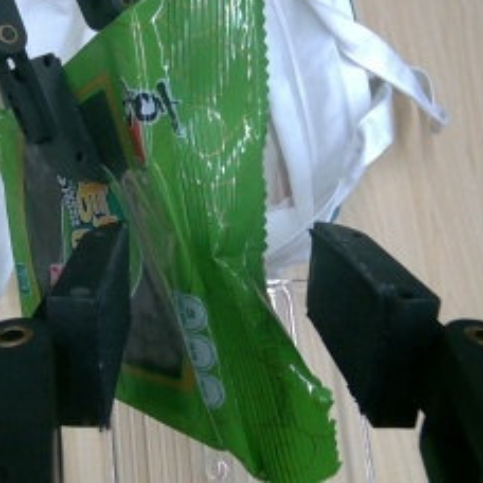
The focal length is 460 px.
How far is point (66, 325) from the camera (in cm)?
7.1
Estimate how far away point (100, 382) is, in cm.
7.4
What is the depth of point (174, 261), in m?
0.105
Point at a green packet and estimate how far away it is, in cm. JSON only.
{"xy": [168, 73], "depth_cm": 9.8}
